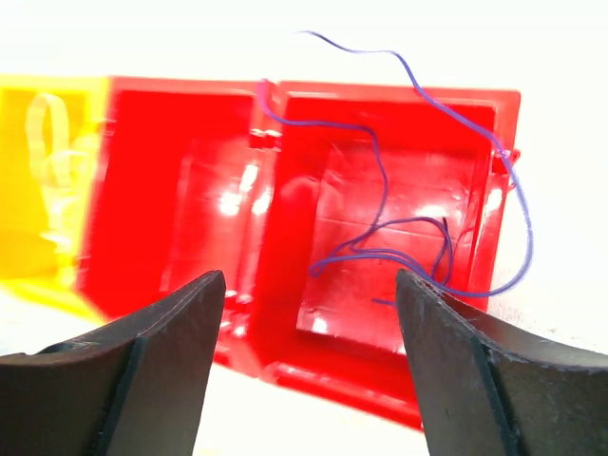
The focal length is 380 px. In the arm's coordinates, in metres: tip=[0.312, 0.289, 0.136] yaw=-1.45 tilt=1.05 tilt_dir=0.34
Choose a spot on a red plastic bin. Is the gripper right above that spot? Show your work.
Red plastic bin: pixel (210, 185)
Going straight down, the gripper lands at: (370, 280)
Offset right in the image ≈ -0.127 m
Offset up in the image ≈ 0.077 m
Image right, in the arm's axes = (cos(yaw), sin(yaw)) = (cos(-1.45), sin(-1.45)) = (0.121, -0.993)
Image up, in the arm's axes = (-sin(yaw), cos(yaw)) = (0.993, 0.121)
Move = offset right × image right + offset up × image up = -0.127 × (0.121, -0.993) + 0.077 × (0.993, 0.121) = (0.061, 0.135) m
Goal = tip + move = (0.312, 0.289) + (0.061, 0.135) = (0.373, 0.424) m
Length of the move = √(0.061² + 0.135²) = 0.148 m
Lined up (within 0.02 m)? 0.148 ≥ 0.02, so no
